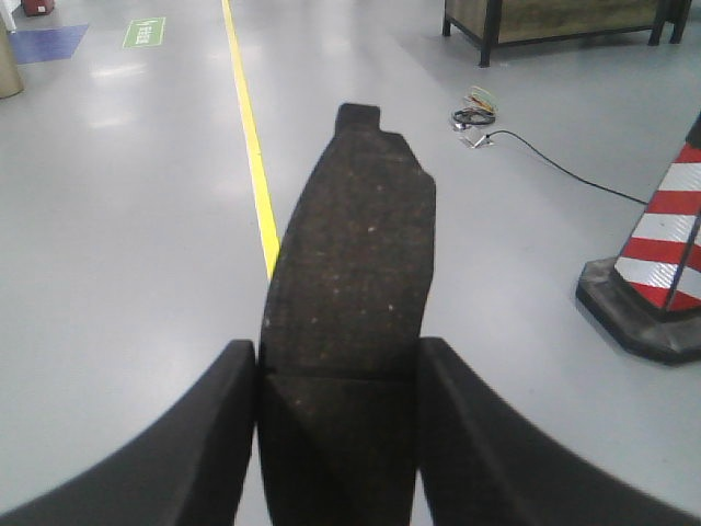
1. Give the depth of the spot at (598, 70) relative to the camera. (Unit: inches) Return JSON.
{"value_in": 117.1}
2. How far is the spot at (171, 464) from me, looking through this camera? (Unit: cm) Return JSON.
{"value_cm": 7.6}
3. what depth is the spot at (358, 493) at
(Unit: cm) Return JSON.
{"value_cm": 11.3}
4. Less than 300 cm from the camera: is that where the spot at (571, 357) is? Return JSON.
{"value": true}
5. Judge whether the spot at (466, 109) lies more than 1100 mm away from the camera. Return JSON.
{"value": true}
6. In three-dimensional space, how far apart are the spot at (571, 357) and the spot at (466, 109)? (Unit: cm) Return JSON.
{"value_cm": 151.7}
